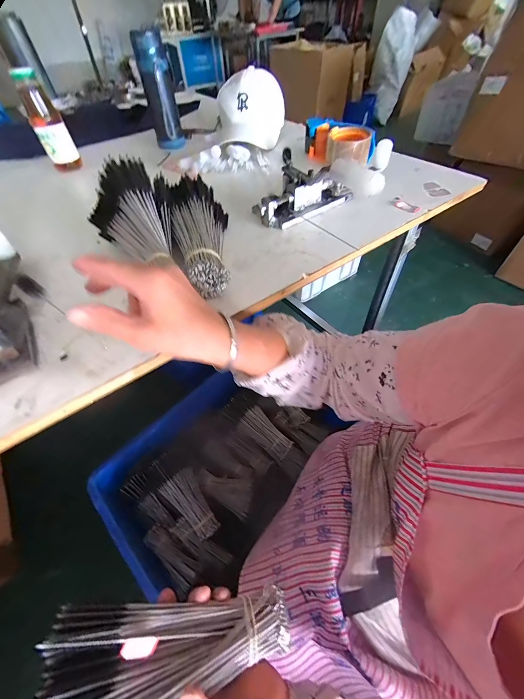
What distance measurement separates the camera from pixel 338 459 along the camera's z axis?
1.637 feet

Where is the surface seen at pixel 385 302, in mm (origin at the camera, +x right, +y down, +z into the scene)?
(321, -121, 724)

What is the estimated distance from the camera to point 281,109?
708 mm

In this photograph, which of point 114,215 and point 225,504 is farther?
point 225,504

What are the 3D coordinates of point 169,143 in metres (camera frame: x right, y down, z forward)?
(-0.229, -0.508, 0.684)

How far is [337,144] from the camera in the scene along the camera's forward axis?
535 mm

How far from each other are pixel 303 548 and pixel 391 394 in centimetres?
28.3

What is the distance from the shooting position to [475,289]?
1.270m

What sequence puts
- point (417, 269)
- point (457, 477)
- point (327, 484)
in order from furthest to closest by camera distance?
point (417, 269), point (327, 484), point (457, 477)

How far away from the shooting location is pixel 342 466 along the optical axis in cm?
48.1

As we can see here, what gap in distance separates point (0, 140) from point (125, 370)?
3.763 ft

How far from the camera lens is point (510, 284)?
1245 mm

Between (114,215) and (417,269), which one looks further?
(417,269)

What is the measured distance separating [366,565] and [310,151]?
776 millimetres

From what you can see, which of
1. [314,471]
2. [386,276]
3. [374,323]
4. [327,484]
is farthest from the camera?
[374,323]

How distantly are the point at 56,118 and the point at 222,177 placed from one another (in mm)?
363

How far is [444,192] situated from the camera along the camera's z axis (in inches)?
19.32

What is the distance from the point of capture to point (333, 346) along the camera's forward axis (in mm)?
344

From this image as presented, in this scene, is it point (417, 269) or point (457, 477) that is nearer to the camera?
point (457, 477)

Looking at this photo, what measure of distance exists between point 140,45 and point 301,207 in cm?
51.3

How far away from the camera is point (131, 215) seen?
35.2 centimetres

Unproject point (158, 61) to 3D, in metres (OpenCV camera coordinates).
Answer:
(-0.219, -0.610, 0.588)

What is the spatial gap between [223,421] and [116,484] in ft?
0.905
